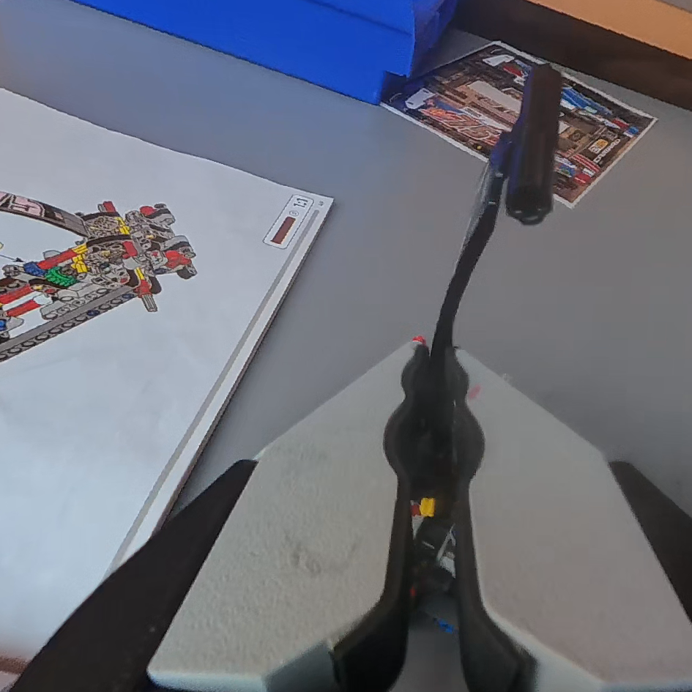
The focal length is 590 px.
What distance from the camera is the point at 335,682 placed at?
6.6 cm

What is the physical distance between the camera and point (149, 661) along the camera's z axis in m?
0.067

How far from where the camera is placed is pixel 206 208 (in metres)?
0.307

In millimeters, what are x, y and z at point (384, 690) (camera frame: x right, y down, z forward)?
(6, 45, 72)

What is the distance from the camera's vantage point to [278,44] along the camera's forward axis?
41.4 cm

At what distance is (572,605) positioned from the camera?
6.5cm

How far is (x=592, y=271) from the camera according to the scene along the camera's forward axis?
32.3 centimetres

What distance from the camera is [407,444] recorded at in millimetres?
105

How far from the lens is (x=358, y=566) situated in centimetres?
7.5

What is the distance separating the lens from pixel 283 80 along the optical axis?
0.422 m
